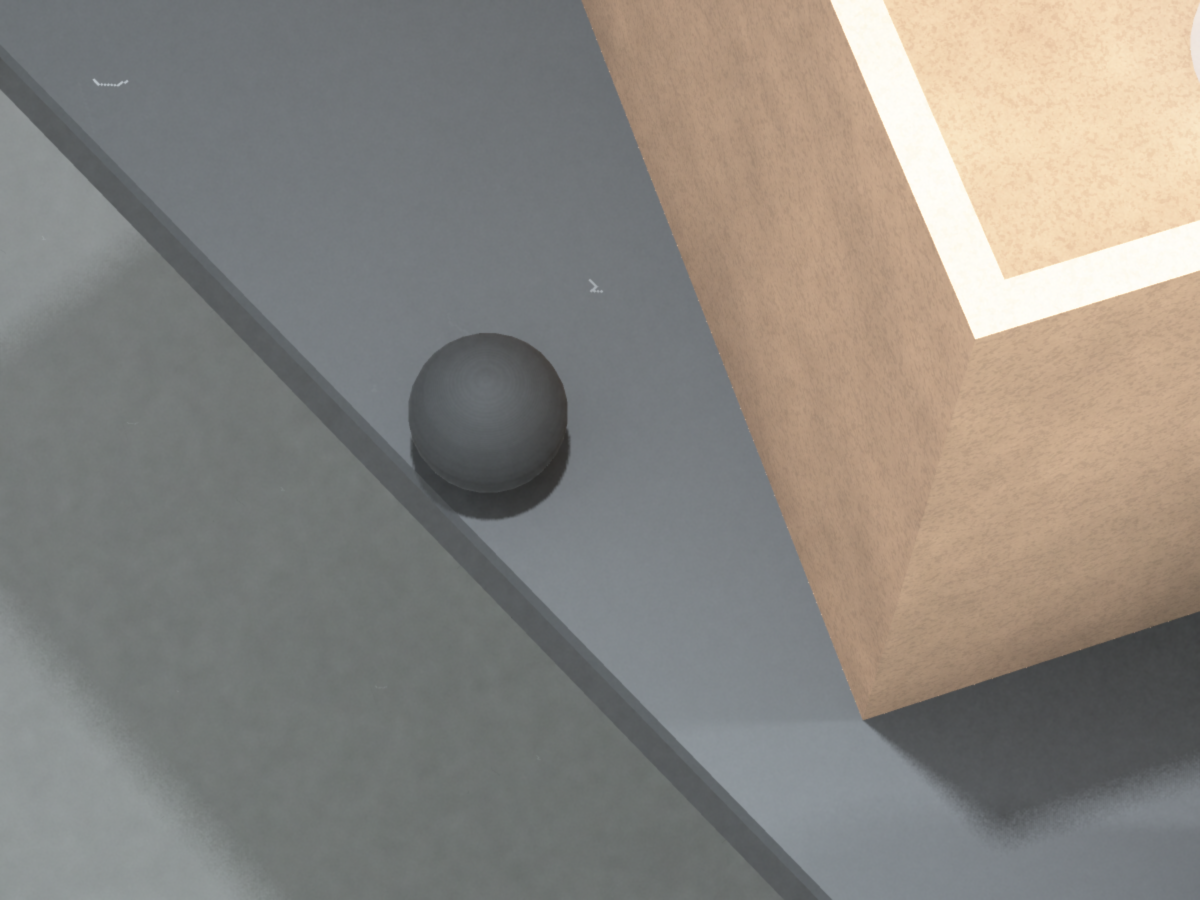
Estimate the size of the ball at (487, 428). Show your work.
Real size: about 3.9 cm
Endpoints: (487, 333), (487, 491)
Size in pixels = 491 - 333 = 158 px
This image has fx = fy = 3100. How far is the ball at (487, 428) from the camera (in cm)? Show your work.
Distance from the camera = focal length * real size / size in pixels = 3100 * 3.9 / 158 = 76.5 cm
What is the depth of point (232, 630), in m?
1.518
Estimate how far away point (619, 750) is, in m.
1.496
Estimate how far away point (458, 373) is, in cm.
75.6
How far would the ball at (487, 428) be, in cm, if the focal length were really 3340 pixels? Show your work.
Distance from the camera = focal length * real size / size in pixels = 3340 * 3.9 / 158 = 82.4 cm
